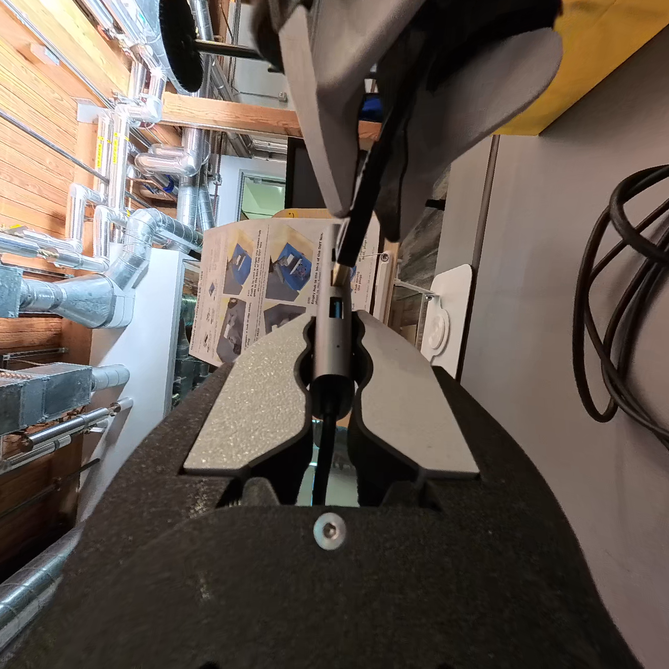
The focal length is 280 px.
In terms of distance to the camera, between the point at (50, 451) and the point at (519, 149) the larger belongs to the point at (50, 451).
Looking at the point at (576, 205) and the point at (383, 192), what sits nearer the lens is the point at (383, 192).
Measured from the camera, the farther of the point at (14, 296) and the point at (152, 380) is the point at (152, 380).
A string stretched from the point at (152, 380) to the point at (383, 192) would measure 10.5 ft.
